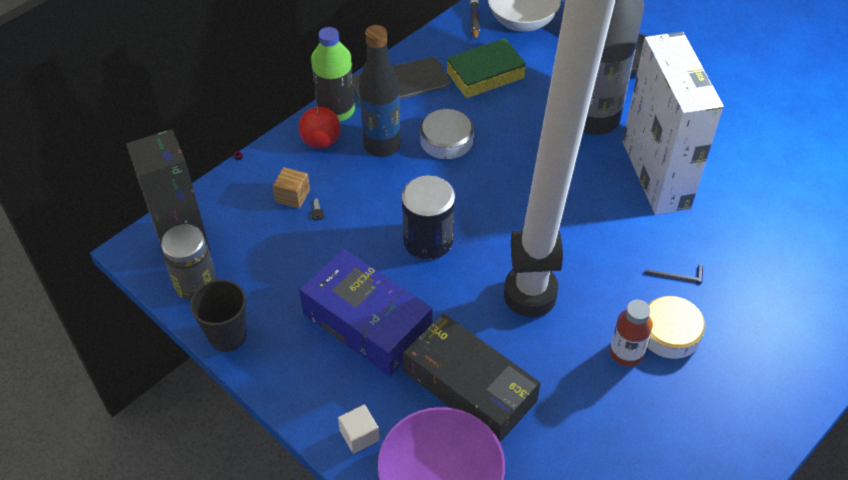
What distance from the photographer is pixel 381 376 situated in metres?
1.38

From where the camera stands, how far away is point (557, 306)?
1.45 meters

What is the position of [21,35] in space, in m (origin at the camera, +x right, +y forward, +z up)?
(-0.616, 1.570, 0.313)

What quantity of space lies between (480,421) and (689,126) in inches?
19.52

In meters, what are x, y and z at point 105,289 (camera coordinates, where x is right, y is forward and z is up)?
(-0.639, 2.057, -0.099)

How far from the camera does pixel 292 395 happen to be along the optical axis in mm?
1364

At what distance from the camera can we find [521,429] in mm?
1332

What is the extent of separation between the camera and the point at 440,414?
131.0 centimetres

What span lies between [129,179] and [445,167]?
2.185ft

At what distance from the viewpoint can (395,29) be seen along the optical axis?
228.7cm

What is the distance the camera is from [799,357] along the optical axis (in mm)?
1397

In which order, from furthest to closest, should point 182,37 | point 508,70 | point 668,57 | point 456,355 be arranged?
point 182,37, point 508,70, point 668,57, point 456,355

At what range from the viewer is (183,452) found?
2.27m

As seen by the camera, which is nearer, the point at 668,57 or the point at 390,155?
the point at 668,57

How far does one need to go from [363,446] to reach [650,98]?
64.7 cm

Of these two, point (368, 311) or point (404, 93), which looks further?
point (404, 93)

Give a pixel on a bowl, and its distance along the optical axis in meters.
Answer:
[524, 13], 1.834 meters

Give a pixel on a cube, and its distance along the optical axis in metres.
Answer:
[291, 187], 1.536 metres

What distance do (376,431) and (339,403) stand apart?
0.08 metres
